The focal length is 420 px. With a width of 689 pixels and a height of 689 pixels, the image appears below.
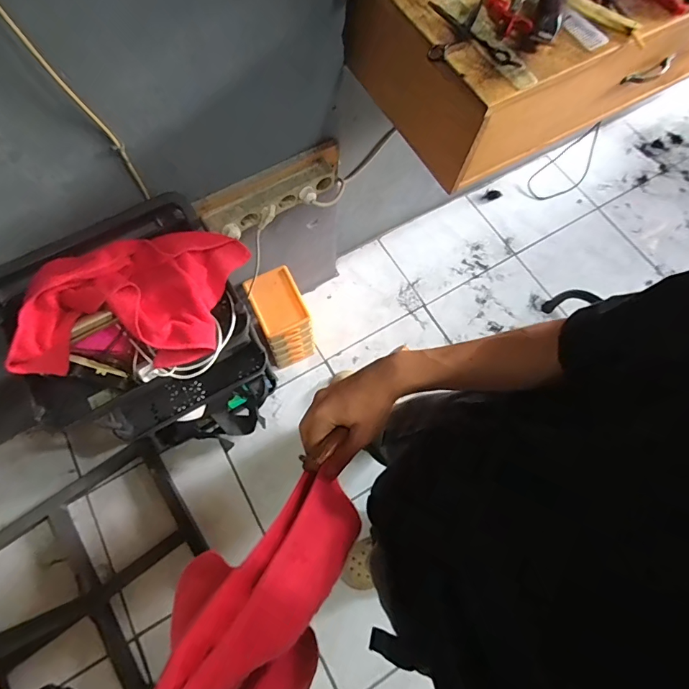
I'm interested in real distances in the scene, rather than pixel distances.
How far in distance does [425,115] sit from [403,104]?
0.043 metres

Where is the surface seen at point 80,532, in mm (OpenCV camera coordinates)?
(-732, 519, 1174)

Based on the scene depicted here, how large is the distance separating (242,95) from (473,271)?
3.308ft

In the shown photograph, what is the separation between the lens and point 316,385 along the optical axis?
131.1 centimetres

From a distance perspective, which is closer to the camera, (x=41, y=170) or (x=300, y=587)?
(x=300, y=587)

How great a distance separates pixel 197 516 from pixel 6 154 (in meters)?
0.988

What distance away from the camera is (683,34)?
2.137 feet

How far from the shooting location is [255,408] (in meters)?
1.225

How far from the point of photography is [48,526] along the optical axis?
46.47 inches

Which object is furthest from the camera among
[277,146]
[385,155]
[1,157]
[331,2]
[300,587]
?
[385,155]

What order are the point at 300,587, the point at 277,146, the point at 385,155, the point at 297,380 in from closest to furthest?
the point at 300,587 < the point at 277,146 < the point at 385,155 < the point at 297,380

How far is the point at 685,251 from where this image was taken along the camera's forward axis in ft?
4.993

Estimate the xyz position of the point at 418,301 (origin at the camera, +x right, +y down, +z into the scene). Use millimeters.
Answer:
(248, -147, 1431)

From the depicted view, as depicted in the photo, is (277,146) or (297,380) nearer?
(277,146)

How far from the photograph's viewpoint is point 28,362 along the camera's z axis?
632mm

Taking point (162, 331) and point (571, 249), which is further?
point (571, 249)

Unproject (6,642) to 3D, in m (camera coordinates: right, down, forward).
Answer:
(-0.778, 0.684, 0.980)

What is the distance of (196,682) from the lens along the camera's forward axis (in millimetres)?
190

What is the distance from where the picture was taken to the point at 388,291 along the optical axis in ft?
4.753

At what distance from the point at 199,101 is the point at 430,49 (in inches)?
14.61

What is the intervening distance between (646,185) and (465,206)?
67.8cm

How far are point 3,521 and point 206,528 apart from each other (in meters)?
0.561

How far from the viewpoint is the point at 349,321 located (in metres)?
1.409
